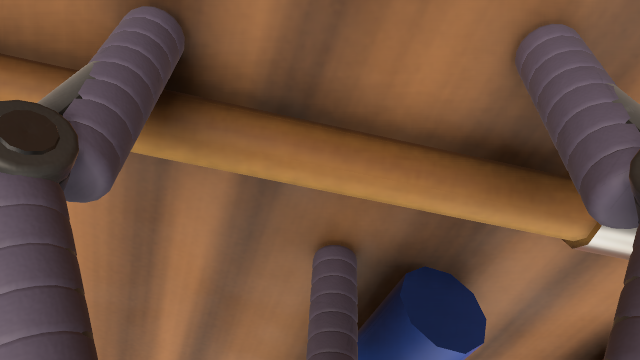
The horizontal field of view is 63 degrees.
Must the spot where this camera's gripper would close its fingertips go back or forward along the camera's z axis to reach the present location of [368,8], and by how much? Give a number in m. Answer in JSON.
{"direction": "back", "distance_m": 0.018}

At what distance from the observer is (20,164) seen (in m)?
0.070

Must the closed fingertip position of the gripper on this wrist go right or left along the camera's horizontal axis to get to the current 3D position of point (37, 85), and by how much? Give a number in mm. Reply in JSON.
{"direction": "left", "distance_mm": 67}

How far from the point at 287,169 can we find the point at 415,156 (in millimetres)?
30

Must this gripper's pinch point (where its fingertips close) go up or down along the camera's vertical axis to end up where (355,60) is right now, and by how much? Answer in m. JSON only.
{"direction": "up", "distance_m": 0.018}

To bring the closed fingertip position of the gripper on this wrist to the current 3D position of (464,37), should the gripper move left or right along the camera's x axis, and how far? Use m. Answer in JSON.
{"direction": "right", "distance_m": 0.026}

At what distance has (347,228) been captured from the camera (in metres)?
0.159

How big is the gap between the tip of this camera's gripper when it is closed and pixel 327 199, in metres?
0.026

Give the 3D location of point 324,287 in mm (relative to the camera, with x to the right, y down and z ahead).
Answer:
(1, 31, 151)

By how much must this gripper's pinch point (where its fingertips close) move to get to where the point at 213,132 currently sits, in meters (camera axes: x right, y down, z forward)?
(-0.030, -0.002, -0.012)

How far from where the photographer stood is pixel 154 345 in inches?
8.30

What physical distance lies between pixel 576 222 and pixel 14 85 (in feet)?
0.436

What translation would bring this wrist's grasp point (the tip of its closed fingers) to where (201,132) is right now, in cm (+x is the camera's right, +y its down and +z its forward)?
(-3.2, -0.2, -1.2)

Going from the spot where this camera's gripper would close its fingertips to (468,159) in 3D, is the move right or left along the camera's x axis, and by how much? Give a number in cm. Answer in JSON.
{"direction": "right", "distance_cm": 3.0}

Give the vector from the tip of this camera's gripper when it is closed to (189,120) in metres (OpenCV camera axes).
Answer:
(-0.035, -0.004, -0.012)

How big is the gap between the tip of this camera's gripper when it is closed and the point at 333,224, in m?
0.036

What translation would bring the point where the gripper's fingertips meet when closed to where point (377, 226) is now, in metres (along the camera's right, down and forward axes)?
(0.011, 0.023, 0.028)

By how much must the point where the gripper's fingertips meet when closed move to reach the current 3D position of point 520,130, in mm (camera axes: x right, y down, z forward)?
(44, -3, 2)

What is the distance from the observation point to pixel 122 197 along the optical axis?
154 millimetres
